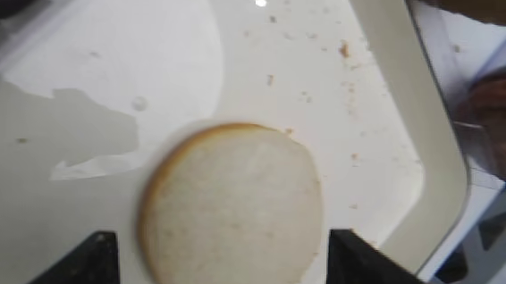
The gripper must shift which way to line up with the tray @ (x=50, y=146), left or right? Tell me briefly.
The tray @ (x=50, y=146)? left.

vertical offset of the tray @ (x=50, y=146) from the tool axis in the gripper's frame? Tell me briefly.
1.7 centimeters up in the tool frame.

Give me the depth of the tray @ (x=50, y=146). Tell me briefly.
The camera is 16.1 centimeters from the tray @ (x=50, y=146).

